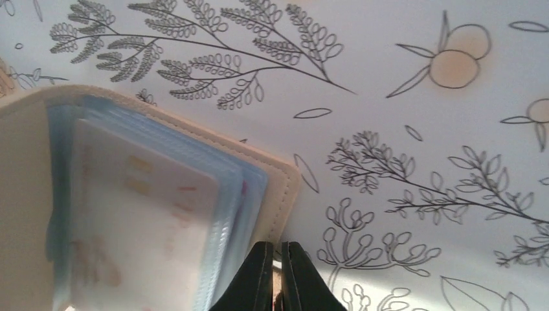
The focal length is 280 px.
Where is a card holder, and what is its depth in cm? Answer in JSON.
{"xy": [81, 113], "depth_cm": 9.3}
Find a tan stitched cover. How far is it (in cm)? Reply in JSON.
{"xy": [25, 173], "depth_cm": 9.4}
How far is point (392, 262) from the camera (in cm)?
8.7
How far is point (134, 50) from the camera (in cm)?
9.4
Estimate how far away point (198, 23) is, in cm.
8.4
